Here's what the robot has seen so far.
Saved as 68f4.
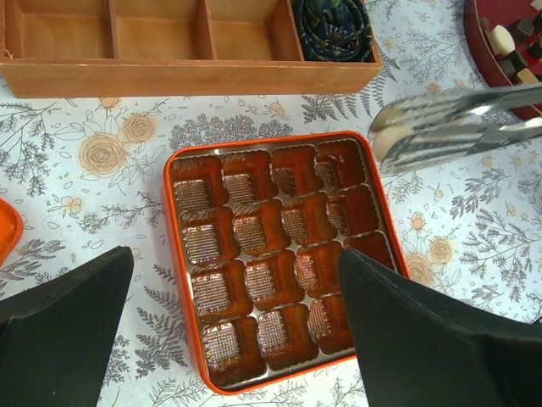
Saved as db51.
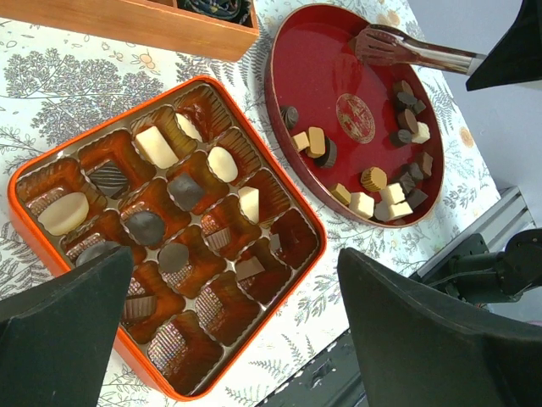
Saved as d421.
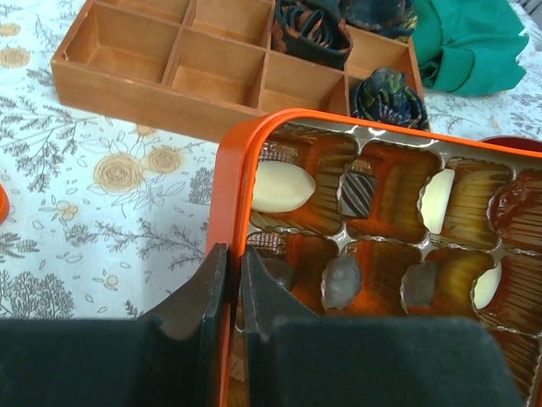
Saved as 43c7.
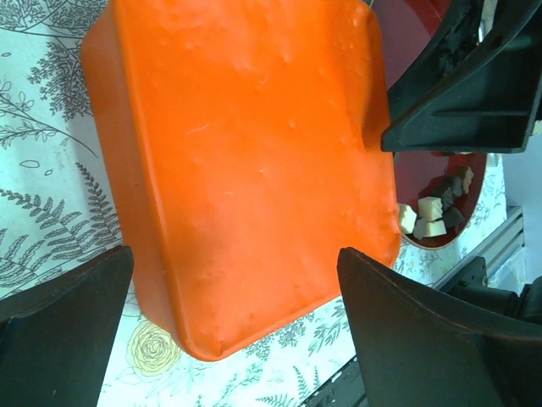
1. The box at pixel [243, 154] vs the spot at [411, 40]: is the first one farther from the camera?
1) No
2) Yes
1) No
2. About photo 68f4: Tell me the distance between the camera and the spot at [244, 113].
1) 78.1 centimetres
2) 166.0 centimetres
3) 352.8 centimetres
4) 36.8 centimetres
4) 36.8 centimetres
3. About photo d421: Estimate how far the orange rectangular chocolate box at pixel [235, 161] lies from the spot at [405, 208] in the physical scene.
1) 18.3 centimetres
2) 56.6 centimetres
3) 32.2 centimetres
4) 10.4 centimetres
4) 10.4 centimetres
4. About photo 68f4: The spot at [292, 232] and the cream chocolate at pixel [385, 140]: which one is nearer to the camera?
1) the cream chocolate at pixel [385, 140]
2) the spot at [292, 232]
1) the cream chocolate at pixel [385, 140]
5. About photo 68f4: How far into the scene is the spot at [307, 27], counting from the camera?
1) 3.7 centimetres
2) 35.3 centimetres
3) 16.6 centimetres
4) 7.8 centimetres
2) 35.3 centimetres
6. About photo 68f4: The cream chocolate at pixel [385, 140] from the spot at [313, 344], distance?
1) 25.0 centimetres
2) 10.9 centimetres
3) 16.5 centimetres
3) 16.5 centimetres
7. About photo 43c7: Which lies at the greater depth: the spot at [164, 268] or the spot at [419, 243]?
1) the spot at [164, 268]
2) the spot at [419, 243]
2) the spot at [419, 243]
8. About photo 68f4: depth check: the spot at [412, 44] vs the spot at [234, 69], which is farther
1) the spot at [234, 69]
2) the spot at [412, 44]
2) the spot at [412, 44]
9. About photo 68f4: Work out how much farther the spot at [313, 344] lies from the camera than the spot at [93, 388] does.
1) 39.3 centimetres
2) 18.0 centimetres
2) 18.0 centimetres
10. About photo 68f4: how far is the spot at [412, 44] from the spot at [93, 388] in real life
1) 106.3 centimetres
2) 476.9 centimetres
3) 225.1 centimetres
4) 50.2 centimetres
4) 50.2 centimetres
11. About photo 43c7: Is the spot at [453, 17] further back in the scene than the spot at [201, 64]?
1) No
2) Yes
2) Yes
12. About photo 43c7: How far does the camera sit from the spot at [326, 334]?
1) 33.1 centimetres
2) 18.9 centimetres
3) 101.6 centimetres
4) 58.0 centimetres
1) 33.1 centimetres
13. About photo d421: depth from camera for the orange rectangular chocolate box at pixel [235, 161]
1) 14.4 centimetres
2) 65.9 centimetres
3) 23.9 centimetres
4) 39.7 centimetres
1) 14.4 centimetres
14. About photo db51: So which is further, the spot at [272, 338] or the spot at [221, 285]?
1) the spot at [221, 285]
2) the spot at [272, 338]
2) the spot at [272, 338]
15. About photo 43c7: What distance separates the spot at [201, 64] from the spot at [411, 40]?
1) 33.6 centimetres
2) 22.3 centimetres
1) 33.6 centimetres
